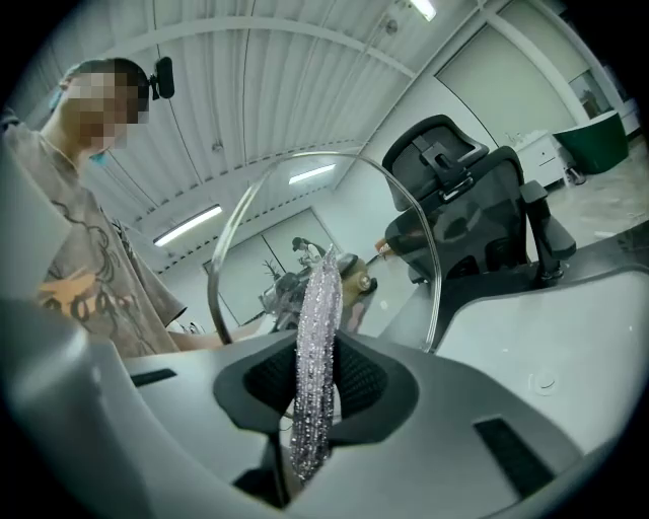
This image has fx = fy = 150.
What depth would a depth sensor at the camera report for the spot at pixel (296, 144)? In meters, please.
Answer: It's roughly 2.29 meters from the lens.
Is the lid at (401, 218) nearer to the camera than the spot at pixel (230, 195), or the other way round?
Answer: Pretty sure it's the lid at (401, 218).
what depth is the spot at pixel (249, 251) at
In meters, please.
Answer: I'd say 3.89 meters.
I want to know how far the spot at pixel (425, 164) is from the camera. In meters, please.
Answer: That's 0.34 meters.
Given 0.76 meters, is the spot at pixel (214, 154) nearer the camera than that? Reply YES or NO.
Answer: NO
